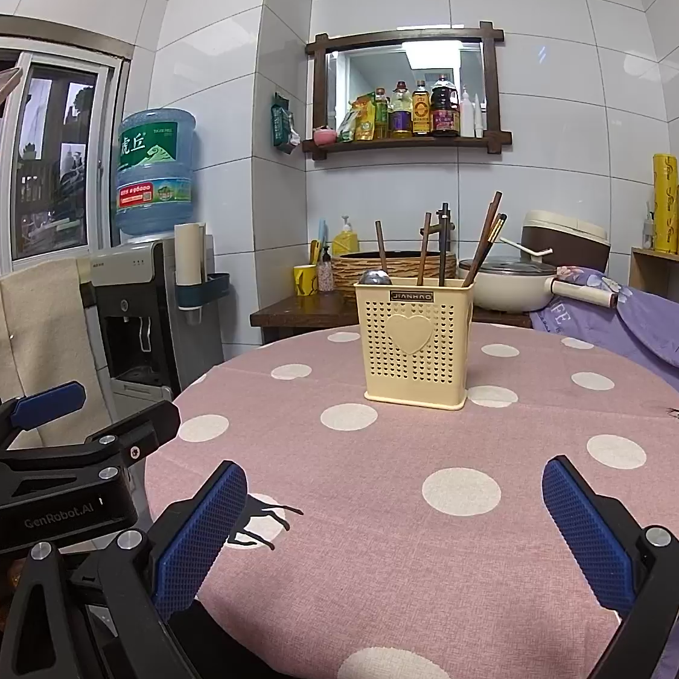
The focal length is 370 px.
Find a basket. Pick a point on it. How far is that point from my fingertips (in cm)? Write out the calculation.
Where the fingertips would meet: at (398, 457), depth ≈ 12.9 cm
Basket: at (414, 358), depth ≈ 45.6 cm
Forward = object depth - fingertip depth = 45.6 - 12.9 = 32.7 cm
Right of the fingertips ≈ 2.2 cm
Down from the fingertips ≈ -3.2 cm
Distance = sqrt(forward^2 + right^2 + down^2) = sqrt(32.7^2 + 2.2^2 + (-3.2)^2) = 32.9 cm
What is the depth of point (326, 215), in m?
1.366
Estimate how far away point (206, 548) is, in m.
0.077
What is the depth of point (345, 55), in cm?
113.6
